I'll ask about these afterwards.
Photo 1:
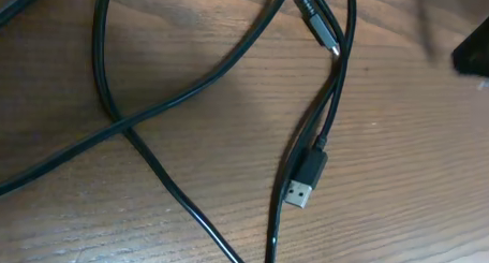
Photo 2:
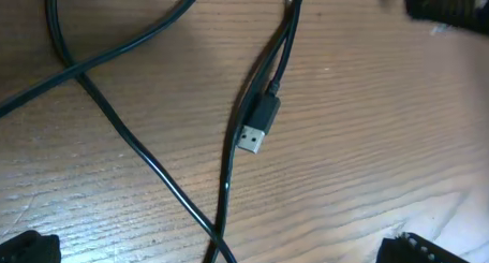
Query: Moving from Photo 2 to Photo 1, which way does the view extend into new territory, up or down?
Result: up
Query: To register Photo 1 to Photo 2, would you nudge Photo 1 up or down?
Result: up
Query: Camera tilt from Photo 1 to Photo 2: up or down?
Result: down
